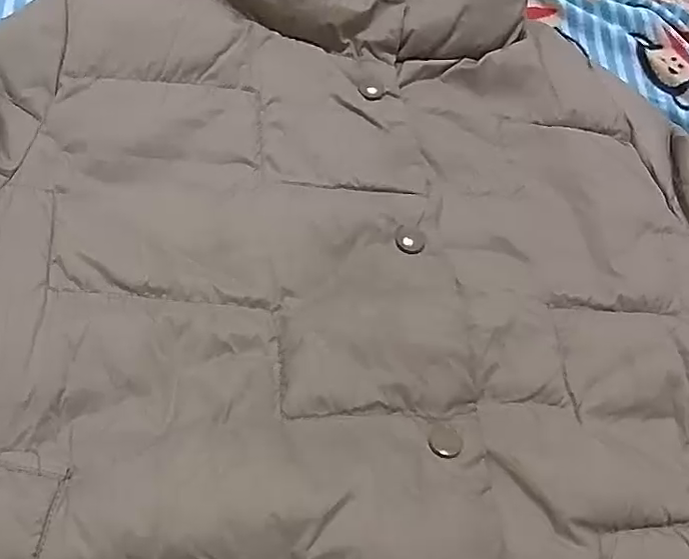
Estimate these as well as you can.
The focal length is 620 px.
Checking: how far is the surface at (283, 473) from my camera right now (cm)? Tell me briefly. Depth: 21.3 centimetres.
Checking: how far is the surface at (520, 174) from my camera right now (cm)? Tell me briefly. Depth: 35.5 centimetres.
Checking: how far is the surface at (146, 193) from my camera right now (cm)? Tell me briefly. Depth: 27.8 centimetres.
Checking: how far is the surface at (428, 48) from my camera right now (cm)? Tell me briefly. Depth: 36.4 centimetres.
